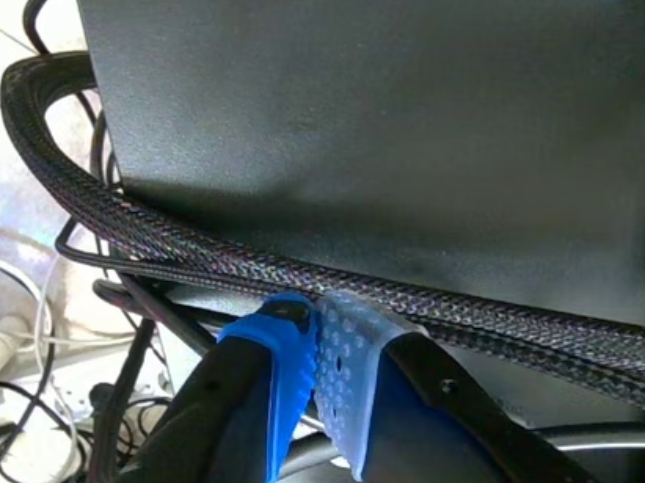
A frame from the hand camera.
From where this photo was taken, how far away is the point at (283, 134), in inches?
6.9 in.
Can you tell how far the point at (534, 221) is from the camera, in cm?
18.5 cm.
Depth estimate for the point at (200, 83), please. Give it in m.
0.169 m.
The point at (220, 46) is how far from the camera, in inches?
6.6 in.
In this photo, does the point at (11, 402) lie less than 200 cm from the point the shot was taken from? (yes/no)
Yes.
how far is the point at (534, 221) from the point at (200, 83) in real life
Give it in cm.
10.2 cm.
